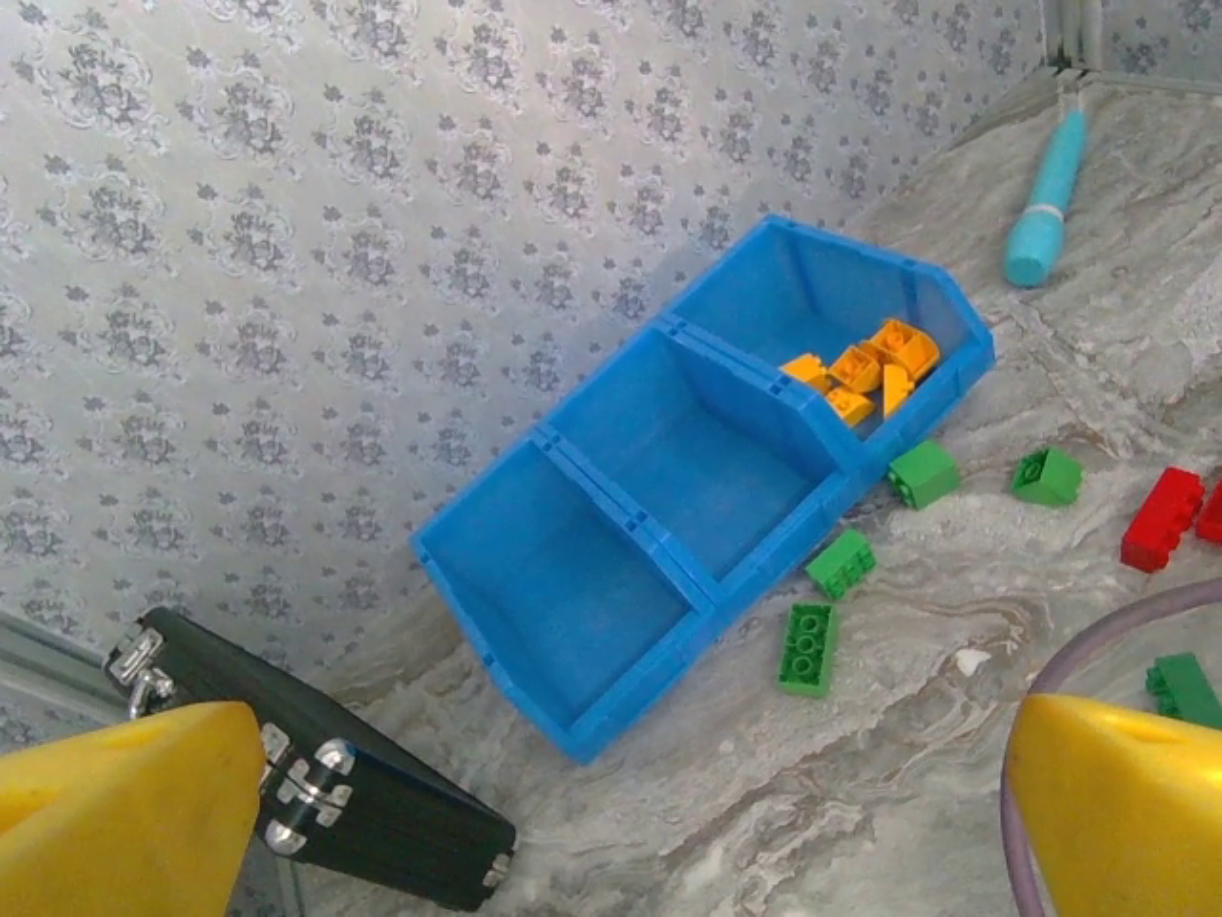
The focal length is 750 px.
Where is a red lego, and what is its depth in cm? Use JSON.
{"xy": [1165, 516], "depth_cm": 47.1}
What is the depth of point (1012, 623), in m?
0.505
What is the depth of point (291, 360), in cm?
62.6
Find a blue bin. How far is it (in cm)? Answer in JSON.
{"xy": [694, 472], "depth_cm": 70.9}
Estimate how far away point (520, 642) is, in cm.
65.6
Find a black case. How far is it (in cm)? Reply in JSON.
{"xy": [354, 807], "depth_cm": 43.1}
